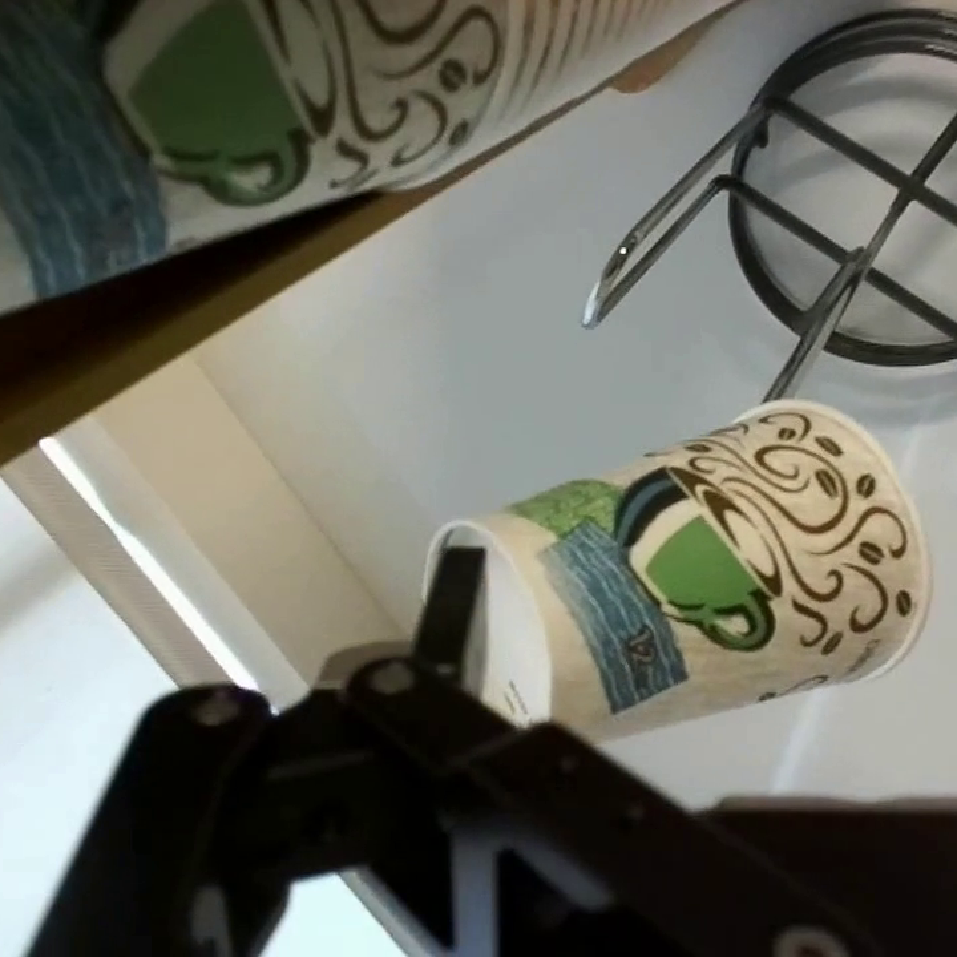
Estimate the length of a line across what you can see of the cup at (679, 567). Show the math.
Real size ≈ 6.8 cm
Edge pixels: (645, 456), (724, 711)
Size in pixels = √((724 - 645)² + (711 - 456)²) = 267 px
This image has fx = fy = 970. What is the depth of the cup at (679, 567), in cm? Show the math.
Depth = focal length × real size / size in pixels = 970 × 6.8 / 267 = 24.7 cm
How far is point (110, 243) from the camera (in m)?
0.139
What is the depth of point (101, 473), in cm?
78.2
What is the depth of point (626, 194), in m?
0.542
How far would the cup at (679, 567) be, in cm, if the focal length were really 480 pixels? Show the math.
Depth = focal length × real size / size in pixels = 480 × 6.8 / 267 = 12.2 cm
